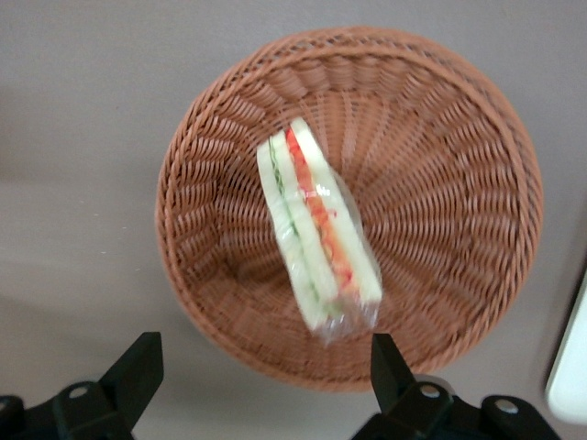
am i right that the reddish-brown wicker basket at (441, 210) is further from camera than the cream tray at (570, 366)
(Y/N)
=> N
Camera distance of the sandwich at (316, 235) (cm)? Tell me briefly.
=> Depth: 22.8 centimetres.
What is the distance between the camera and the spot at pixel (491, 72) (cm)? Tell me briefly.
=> Looks like 28.3 centimetres.
